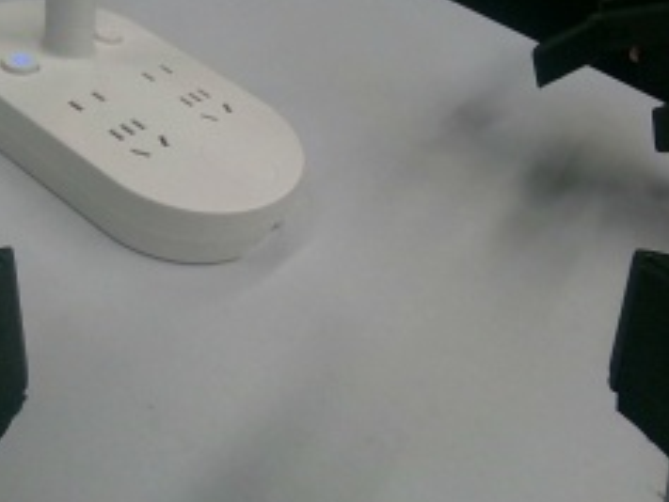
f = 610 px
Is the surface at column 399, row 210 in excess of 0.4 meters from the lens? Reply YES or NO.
NO.

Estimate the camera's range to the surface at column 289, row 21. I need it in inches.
17.4 inches.

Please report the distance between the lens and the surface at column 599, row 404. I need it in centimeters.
27.5 centimeters.

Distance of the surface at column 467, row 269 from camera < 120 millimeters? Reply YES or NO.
NO.

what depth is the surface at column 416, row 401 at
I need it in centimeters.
24.1 centimeters.

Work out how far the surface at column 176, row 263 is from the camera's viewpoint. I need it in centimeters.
24.6 centimeters.

